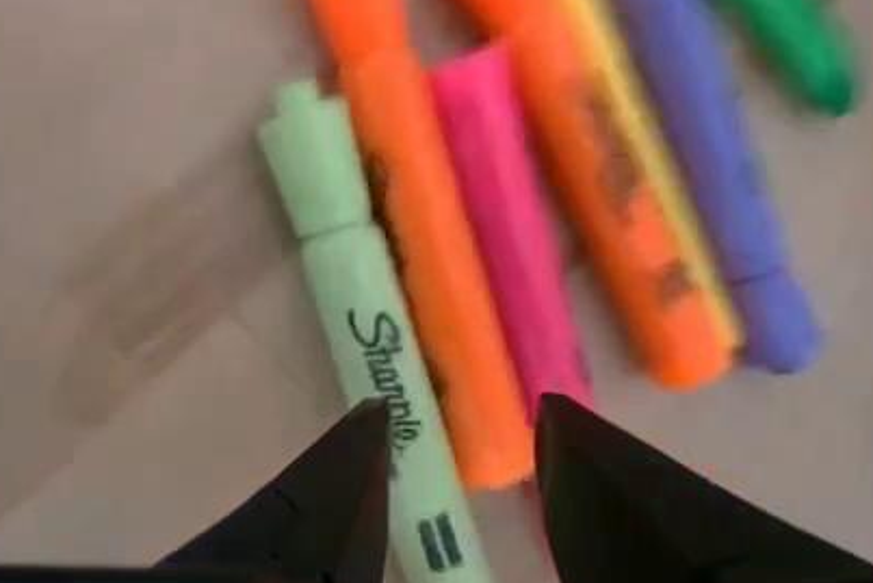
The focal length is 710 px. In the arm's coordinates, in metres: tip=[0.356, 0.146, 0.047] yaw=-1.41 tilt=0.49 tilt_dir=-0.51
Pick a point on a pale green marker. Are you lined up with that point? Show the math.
Pale green marker: at (362, 315)
Where the gripper would land: (363, 389)
Offset right in the image: about -0.004 m
Offset up in the image: about 0.017 m
Image right, in the arm's axes = (cos(yaw), sin(yaw)) = (cos(-1.41), sin(-1.41)) = (0.160, -0.987)
Image up, in the arm's axes = (-sin(yaw), cos(yaw)) = (0.987, 0.160)
Move = offset right * image right + offset up * image up = -0.004 * (0.160, -0.987) + 0.017 * (0.987, 0.160) = (0.016, 0.007) m
Goal = tip + move = (0.356, 0.146) + (0.016, 0.007) = (0.372, 0.153) m
Length of the move = sqrt(0.016^2 + 0.007^2) = 0.017 m
Lined up (within 0.02 m)? 0.017 < 0.02, so yes
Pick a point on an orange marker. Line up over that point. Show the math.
Orange marker: at (440, 267)
Where the gripper would land: (363, 389)
Offset right in the image: about 0.011 m
Offset up in the image: about 0.027 m
Image right, in the arm's axes = (cos(yaw), sin(yaw)) = (cos(-1.41), sin(-1.41)) = (0.160, -0.987)
Image up, in the arm's axes = (-sin(yaw), cos(yaw)) = (0.987, 0.160)
Move = offset right * image right + offset up * image up = 0.011 * (0.160, -0.987) + 0.027 * (0.987, 0.160) = (0.028, -0.007) m
Goal = tip + move = (0.356, 0.146) + (0.028, -0.007) = (0.384, 0.139) m
Length of the move = sqrt(0.028^2 + (-0.007)^2) = 0.029 m
Lined up already (within 0.02 m)? 0.029 >= 0.02, so no
